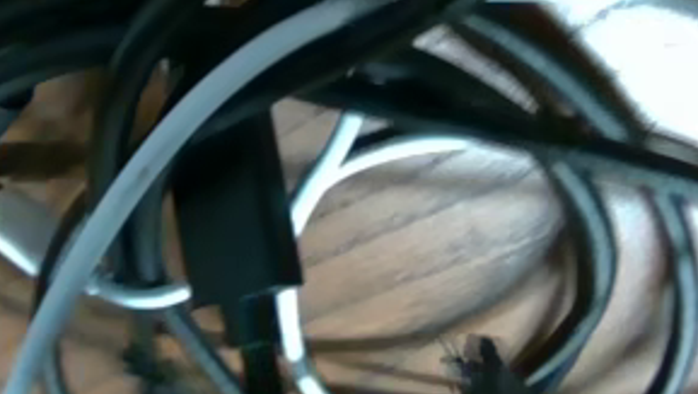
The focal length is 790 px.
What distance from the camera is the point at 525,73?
109mm

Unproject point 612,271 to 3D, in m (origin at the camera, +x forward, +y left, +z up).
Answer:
(0.124, -0.041, -0.011)

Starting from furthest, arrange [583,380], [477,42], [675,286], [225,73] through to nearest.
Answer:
[583,380] > [675,286] > [477,42] > [225,73]

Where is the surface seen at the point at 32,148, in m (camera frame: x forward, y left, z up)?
(0.126, 0.052, 0.008)

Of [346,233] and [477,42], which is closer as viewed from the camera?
[477,42]

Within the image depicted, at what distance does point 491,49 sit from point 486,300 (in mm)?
53

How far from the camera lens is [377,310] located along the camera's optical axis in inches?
5.76

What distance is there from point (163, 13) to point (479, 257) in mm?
72

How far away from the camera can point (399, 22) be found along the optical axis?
3.16 inches

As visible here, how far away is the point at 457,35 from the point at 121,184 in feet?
0.159

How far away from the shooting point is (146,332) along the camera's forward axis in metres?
0.154

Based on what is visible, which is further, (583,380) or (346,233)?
(583,380)

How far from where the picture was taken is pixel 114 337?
6.31 inches

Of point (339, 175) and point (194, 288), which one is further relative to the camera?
point (339, 175)

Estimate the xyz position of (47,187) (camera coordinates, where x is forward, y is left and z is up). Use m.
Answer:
(0.132, 0.052, 0.002)

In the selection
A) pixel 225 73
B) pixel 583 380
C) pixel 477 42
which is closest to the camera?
pixel 225 73

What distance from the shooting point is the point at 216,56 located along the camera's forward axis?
86mm

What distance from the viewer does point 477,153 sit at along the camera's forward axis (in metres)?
0.120

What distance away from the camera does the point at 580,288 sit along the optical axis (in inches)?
5.25

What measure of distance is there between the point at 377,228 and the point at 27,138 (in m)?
0.060

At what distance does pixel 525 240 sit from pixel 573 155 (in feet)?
0.109

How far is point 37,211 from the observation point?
0.131 metres
